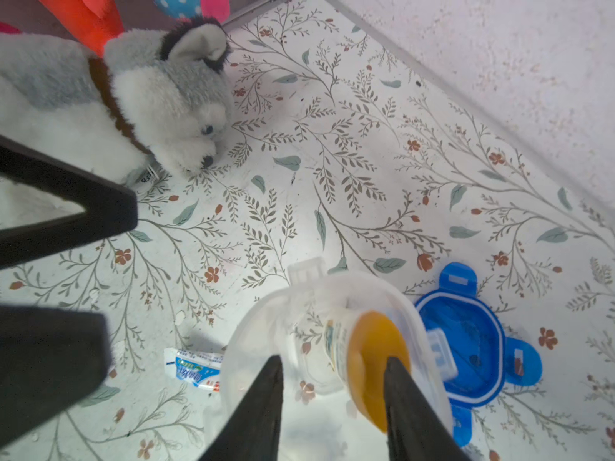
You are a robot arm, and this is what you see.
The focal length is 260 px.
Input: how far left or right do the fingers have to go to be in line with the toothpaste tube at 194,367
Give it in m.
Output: left 0.111
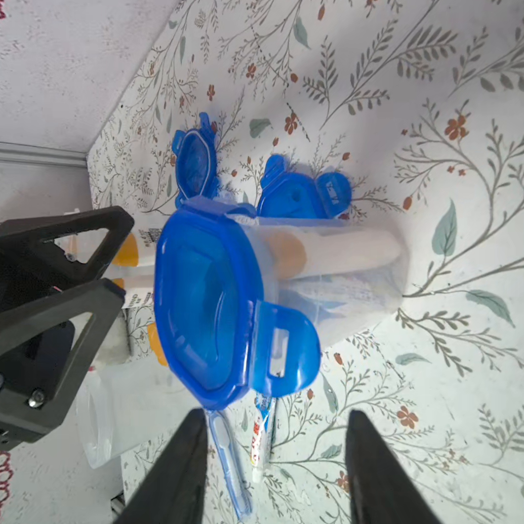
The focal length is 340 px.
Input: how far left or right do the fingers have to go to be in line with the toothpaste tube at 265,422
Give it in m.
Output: left 0.013
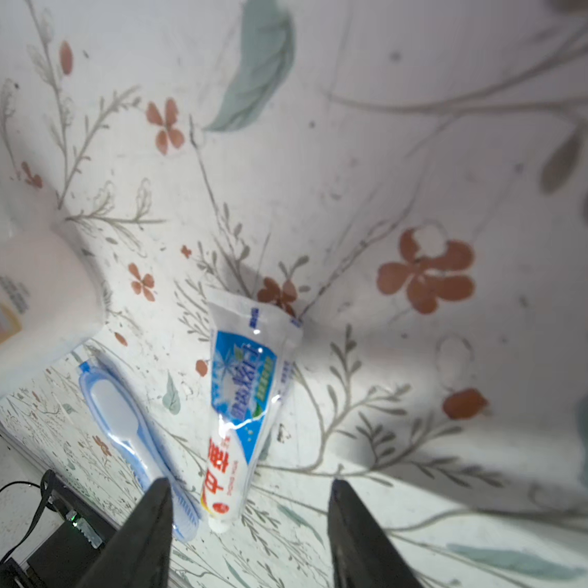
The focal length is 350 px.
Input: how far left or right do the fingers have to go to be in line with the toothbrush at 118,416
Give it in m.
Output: left 0.067
